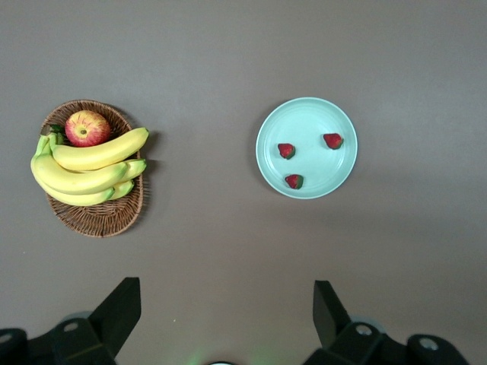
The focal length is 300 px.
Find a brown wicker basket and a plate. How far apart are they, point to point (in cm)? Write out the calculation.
Brown wicker basket: at (109, 218), depth ≈ 62.5 cm
Plate: at (300, 122), depth ≈ 58.7 cm
Difference in the image plane ≈ 44.5 cm
Depth difference = 62.5 - 58.7 = 3.8 cm
Distance = √(difference in the image plane² + depth difference²) = √(44.5² + 3.8²) = 44.7 cm
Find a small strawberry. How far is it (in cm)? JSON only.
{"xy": [333, 140], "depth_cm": 57.0}
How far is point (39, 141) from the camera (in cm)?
54.9
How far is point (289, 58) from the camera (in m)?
0.57
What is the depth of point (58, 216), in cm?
60.2
